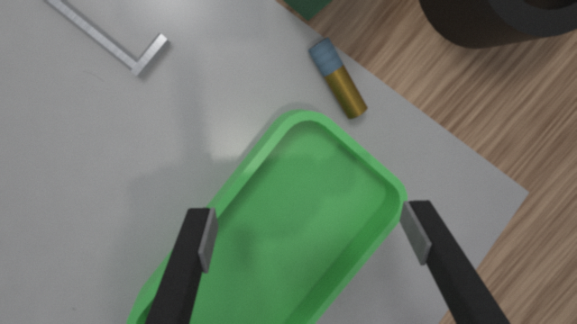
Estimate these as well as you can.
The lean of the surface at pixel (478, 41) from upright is 0 degrees.
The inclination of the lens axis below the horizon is 73 degrees.
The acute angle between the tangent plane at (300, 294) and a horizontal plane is 1 degree.
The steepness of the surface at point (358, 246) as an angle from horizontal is 90 degrees.
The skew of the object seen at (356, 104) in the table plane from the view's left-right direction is 56 degrees.
